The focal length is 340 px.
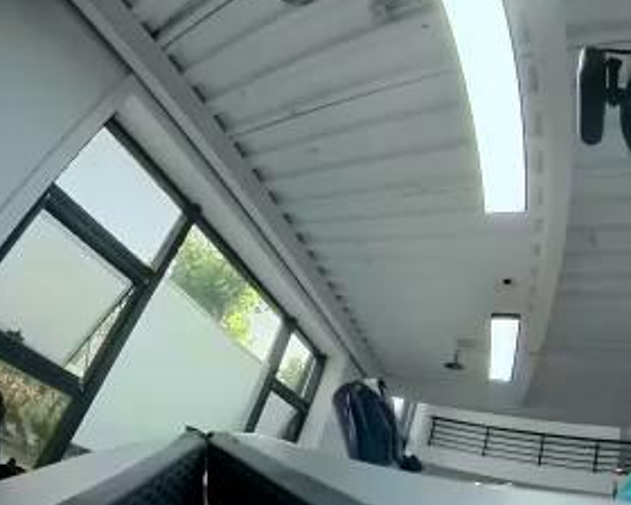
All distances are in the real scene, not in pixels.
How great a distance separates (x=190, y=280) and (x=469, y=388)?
3767 mm

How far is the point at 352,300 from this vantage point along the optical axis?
3.427 metres

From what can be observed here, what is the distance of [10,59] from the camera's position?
40.16 inches

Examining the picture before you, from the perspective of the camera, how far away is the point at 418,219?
2.373 m

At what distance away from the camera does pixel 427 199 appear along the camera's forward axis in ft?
7.256

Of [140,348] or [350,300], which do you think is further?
[350,300]

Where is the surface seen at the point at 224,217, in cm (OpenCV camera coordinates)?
(-64.4, -26.0, 239.3)

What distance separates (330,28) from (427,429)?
4531 millimetres

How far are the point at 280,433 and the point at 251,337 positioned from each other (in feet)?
4.056

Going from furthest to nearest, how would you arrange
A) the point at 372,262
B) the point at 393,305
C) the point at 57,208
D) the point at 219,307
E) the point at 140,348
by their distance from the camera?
the point at 393,305, the point at 372,262, the point at 219,307, the point at 140,348, the point at 57,208

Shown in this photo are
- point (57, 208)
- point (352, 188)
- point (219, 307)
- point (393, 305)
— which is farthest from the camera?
point (393, 305)

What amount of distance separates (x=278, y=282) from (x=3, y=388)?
7.311 ft

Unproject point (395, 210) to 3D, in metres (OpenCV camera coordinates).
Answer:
(0.538, -0.277, 2.366)

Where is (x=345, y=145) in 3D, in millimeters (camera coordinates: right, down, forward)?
(194, -629, 2043)

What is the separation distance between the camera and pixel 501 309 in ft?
9.316

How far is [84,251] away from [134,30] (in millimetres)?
1323

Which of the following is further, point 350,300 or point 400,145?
point 350,300

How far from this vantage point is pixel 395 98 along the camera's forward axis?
1.736 m

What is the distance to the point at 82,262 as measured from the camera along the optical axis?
167.1 cm

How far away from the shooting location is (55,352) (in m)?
1.490

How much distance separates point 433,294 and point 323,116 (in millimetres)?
1779

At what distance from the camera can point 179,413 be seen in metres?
2.193

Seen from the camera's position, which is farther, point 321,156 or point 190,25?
point 321,156
